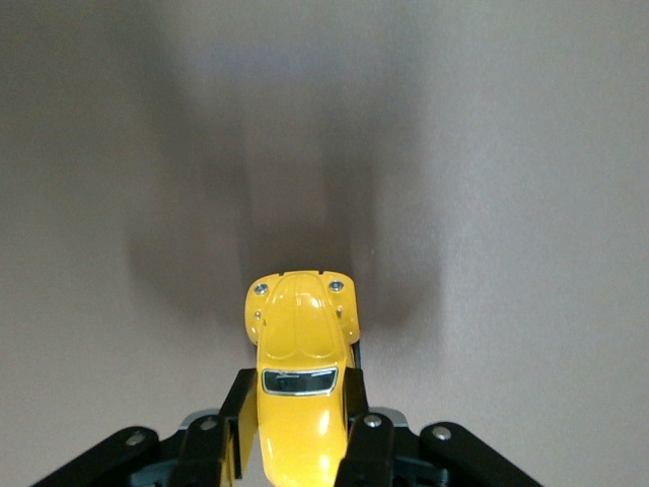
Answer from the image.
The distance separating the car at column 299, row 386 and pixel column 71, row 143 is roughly 140 millimetres.
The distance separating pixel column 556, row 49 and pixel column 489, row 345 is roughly 121 millimetres.
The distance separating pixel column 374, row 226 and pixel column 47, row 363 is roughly 169 millimetres.
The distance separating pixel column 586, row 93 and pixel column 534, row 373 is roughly 117 millimetres.
